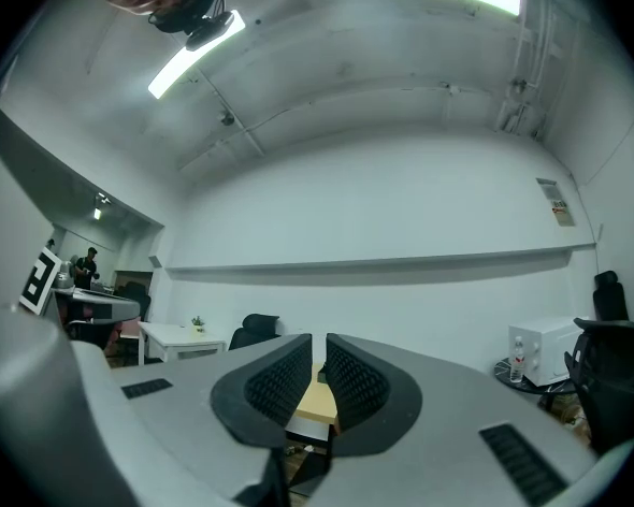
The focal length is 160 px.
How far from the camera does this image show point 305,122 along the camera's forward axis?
1.640m

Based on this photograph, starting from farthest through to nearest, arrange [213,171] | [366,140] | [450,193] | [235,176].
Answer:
[213,171] → [235,176] → [366,140] → [450,193]

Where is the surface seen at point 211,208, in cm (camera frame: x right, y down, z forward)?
(-149.0, -63.1, 201.5)

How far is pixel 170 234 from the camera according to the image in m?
2.201

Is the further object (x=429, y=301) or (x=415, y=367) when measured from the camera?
(x=429, y=301)

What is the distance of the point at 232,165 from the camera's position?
2.288 meters

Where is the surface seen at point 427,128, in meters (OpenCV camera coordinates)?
(1.245, -1.425, 1.359)

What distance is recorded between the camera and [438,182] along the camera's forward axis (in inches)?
43.67

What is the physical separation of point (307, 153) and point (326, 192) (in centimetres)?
74.2

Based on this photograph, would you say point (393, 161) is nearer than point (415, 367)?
No

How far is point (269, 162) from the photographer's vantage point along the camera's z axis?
75.89 inches

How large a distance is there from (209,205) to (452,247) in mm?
2837

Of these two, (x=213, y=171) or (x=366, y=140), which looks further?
(x=213, y=171)

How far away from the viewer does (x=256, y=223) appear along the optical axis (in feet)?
5.121

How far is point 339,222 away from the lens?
125.7cm

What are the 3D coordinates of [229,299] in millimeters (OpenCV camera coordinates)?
(-920, 478, 1552)

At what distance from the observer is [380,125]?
156.3 centimetres

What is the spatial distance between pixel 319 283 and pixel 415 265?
2.500ft

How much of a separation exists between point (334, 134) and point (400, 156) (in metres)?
0.882

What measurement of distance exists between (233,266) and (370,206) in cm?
137.9

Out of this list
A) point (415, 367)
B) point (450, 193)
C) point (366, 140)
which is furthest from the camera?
point (366, 140)

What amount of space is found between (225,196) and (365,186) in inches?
72.21

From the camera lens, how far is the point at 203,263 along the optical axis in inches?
64.79
